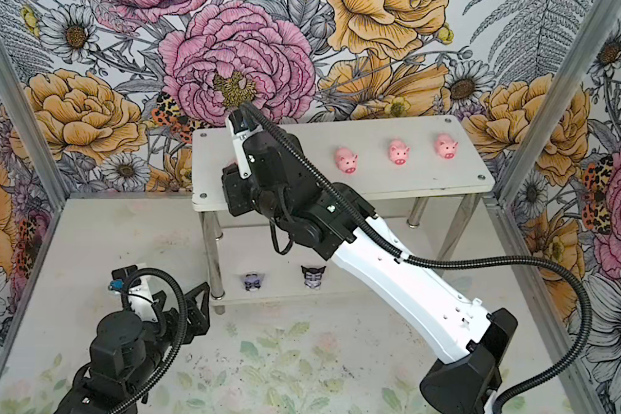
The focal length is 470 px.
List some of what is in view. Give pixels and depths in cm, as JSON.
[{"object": "black white kuromi toy", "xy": [311, 277], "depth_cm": 93.8}]
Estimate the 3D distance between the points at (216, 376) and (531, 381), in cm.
56.5
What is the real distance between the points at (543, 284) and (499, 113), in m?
0.424
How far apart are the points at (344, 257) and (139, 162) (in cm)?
79.6
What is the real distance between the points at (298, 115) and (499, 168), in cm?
56.9
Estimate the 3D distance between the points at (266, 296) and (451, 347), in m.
0.498
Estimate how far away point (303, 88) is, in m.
1.033
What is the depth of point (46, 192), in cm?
119.6
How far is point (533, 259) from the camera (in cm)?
50.0
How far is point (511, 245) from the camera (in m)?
1.165
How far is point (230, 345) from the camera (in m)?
0.963
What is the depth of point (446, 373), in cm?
51.5
